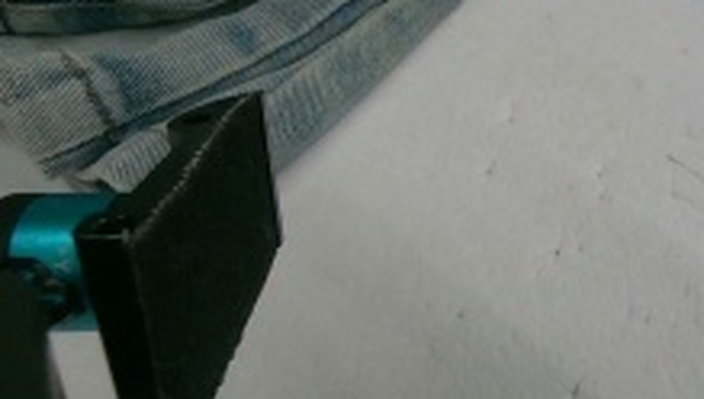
How far from the camera would you say pixel <56, 114> is (meters)? Reply in plain English.
It's roughly 0.154 metres from the lens.
What depth does the camera see pixel <503, 11> at (meters)? Reply in plain English.
About 0.209 metres from the camera.
What's the distance from my viewpoint to pixel <638, 56> (meters)? Reply in plain English.
Around 0.195 metres.
